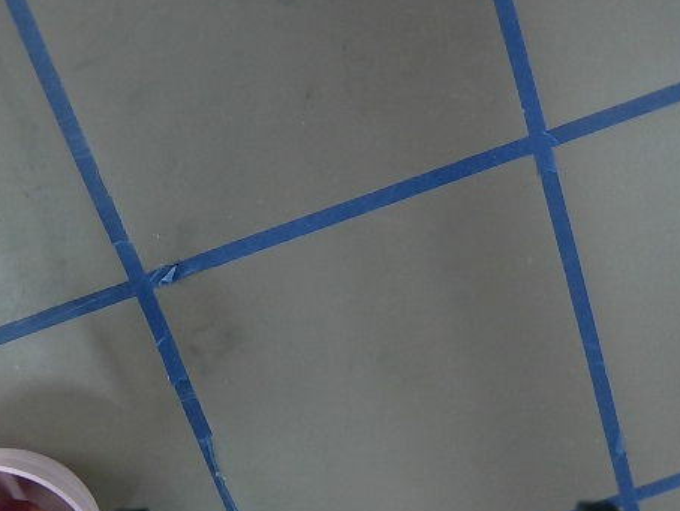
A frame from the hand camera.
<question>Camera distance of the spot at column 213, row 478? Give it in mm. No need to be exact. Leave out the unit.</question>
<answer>413</answer>
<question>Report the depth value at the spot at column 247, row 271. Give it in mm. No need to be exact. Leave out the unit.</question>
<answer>386</answer>
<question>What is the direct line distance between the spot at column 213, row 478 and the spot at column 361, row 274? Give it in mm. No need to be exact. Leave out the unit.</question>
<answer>153</answer>
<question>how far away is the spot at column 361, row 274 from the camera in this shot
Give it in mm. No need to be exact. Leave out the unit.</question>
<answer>393</answer>
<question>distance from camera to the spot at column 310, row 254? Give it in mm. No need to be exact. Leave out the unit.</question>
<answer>387</answer>
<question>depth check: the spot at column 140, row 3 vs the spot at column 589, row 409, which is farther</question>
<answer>spot at column 589, row 409</answer>
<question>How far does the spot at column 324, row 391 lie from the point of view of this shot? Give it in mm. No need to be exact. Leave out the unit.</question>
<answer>407</answer>
